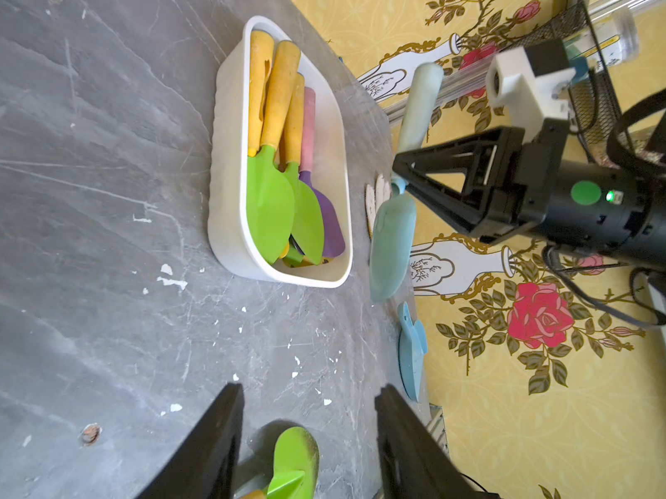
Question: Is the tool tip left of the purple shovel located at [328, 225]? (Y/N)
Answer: Y.

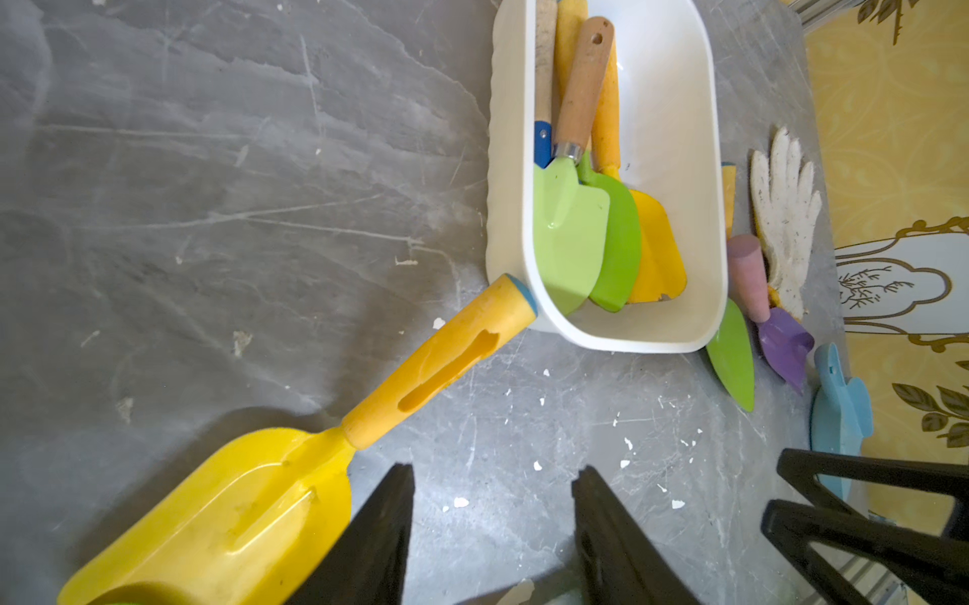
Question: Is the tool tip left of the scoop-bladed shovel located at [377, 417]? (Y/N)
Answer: N.

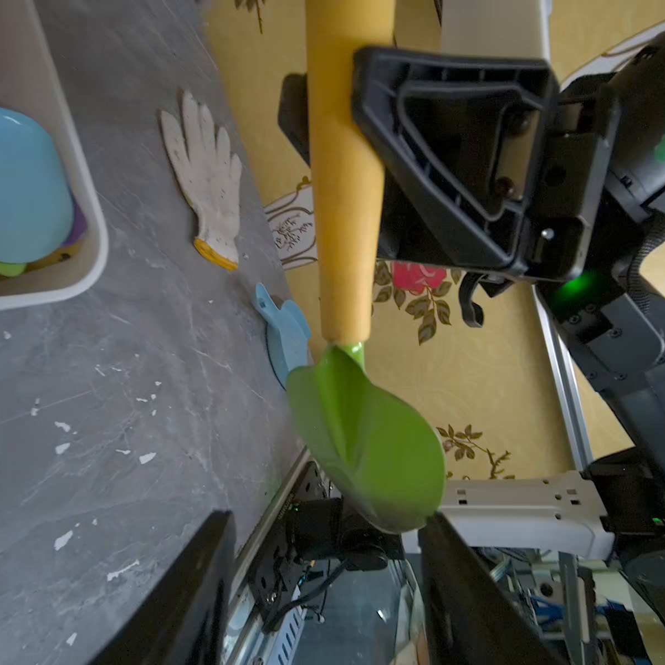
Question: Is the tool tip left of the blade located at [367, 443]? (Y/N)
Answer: Y.

